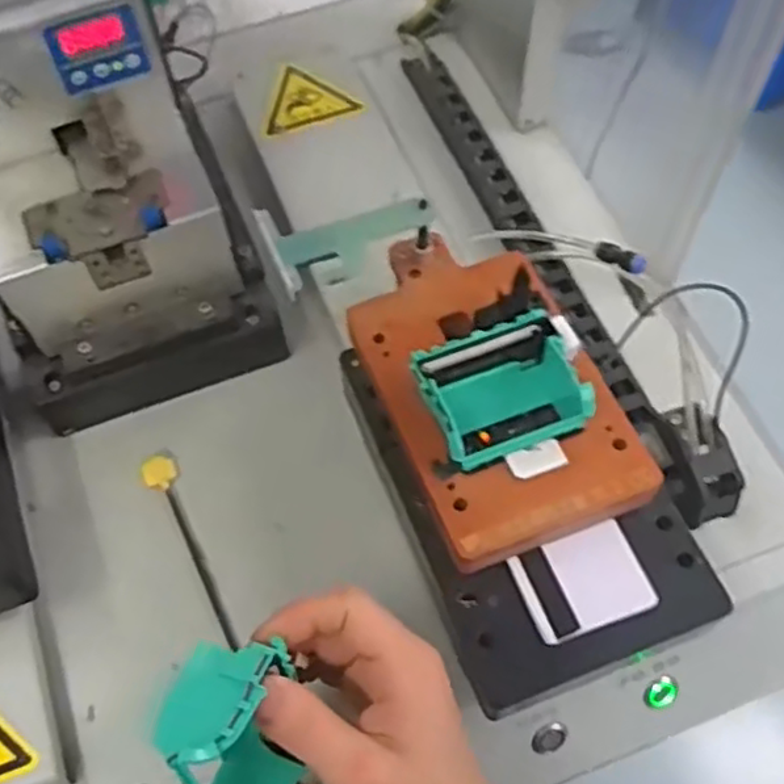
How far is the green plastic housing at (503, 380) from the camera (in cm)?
38.4
